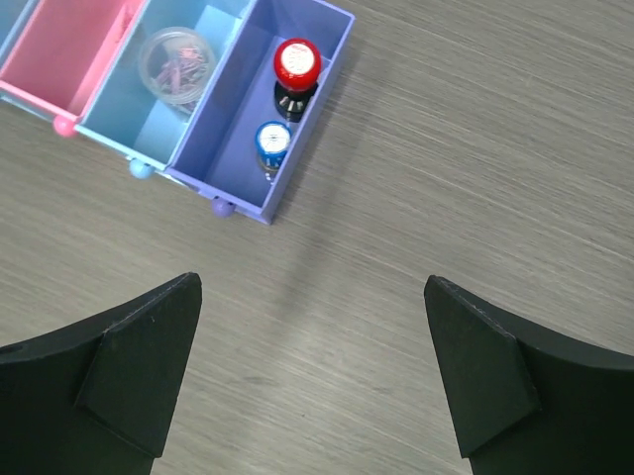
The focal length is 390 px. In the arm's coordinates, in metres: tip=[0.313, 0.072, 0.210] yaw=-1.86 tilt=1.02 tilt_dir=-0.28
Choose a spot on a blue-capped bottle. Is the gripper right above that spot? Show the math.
Blue-capped bottle: at (272, 143)
Spot straight below the gripper: (316, 289)
Gap right in the image ≈ -0.032 m
Gap up in the image ≈ 0.104 m
Image right, in the arm's axes = (cos(yaw), sin(yaw)) = (cos(-1.86), sin(-1.86)) = (-0.285, -0.958)
Image up, in the arm's axes = (-sin(yaw), cos(yaw)) = (0.958, -0.285)
Move = gap right × image right + gap up × image up = -0.032 × (-0.285, -0.958) + 0.104 × (0.958, -0.285) = (0.109, 0.001) m
Goal = tip + move = (0.313, 0.072) + (0.109, 0.001) = (0.422, 0.073) m
Length of the move = √(0.109² + 0.001²) = 0.109 m
Lined up (within 0.02 m)? 0.109 ≥ 0.02, so no
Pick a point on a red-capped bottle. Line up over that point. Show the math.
Red-capped bottle: at (297, 64)
Spot straight below the gripper: (316, 289)
Gap right in the image ≈ -0.014 m
Gap up in the image ≈ 0.157 m
Image right, in the arm's axes = (cos(yaw), sin(yaw)) = (cos(-1.86), sin(-1.86)) = (-0.285, -0.958)
Image up, in the arm's axes = (-sin(yaw), cos(yaw)) = (0.958, -0.285)
Move = gap right × image right + gap up × image up = -0.014 × (-0.285, -0.958) + 0.157 × (0.958, -0.285) = (0.154, -0.031) m
Goal = tip + move = (0.313, 0.072) + (0.154, -0.031) = (0.467, 0.041) m
Length of the move = √(0.154² + (-0.031)²) = 0.157 m
Lined up before moving (within 0.02 m)? 0.157 ≥ 0.02, so no
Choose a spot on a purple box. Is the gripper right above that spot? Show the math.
Purple box: at (233, 148)
Spot straight below the gripper: (316, 289)
Gap right in the image ≈ -0.077 m
Gap up in the image ≈ 0.124 m
Image right, in the arm's axes = (cos(yaw), sin(yaw)) = (cos(-1.86), sin(-1.86)) = (-0.285, -0.958)
Image up, in the arm's axes = (-sin(yaw), cos(yaw)) = (0.958, -0.285)
Move = gap right × image right + gap up × image up = -0.077 × (-0.285, -0.958) + 0.124 × (0.958, -0.285) = (0.141, 0.038) m
Goal = tip + move = (0.313, 0.072) + (0.141, 0.038) = (0.454, 0.110) m
Length of the move = √(0.141² + 0.038²) = 0.146 m
Lined up (within 0.02 m)? 0.146 ≥ 0.02, so no
